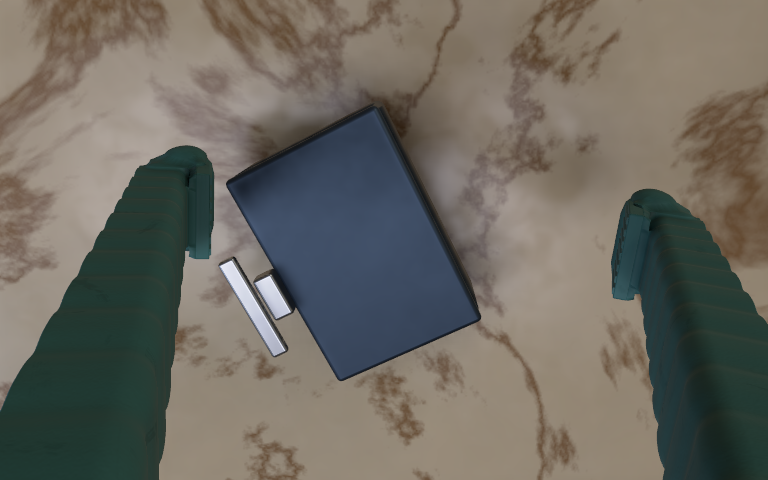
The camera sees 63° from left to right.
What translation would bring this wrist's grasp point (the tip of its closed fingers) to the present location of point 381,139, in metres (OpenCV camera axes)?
(-0.016, -0.039, 0.012)

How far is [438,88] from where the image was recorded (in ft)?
1.179

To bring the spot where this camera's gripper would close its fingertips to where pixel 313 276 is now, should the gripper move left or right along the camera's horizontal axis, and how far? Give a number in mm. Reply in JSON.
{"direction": "left", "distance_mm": 53}

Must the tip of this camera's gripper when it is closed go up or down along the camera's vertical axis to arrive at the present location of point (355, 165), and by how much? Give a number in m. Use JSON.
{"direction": "up", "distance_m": 0.026}

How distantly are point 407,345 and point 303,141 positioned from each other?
0.125 meters

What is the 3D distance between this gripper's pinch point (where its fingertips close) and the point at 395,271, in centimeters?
4.3

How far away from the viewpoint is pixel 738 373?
0.125 meters

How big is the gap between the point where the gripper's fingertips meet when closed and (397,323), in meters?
0.071

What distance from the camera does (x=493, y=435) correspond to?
0.421 m

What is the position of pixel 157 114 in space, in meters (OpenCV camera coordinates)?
(-0.135, -0.075, 0.370)

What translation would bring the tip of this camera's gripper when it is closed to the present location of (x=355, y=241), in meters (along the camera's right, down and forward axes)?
(-0.030, 0.013, 0.027)

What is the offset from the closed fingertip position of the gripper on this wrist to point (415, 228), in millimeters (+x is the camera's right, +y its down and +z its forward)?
(2, 6, 24)

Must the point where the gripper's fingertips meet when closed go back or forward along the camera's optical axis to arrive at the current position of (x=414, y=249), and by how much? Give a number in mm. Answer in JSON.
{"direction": "forward", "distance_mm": 27}

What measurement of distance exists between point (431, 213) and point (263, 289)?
98mm

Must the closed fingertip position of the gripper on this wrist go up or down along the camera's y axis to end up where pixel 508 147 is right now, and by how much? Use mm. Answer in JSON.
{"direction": "up", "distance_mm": 42}

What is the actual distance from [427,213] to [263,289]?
95 millimetres

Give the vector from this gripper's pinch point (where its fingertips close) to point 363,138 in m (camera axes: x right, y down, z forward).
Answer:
(-0.025, -0.039, 0.012)

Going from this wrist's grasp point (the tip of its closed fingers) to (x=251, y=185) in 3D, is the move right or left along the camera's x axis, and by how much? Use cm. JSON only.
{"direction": "left", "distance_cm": 8.4}

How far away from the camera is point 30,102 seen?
0.371 metres

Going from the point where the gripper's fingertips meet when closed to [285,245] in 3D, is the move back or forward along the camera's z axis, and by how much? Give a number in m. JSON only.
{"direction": "forward", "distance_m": 0.029}
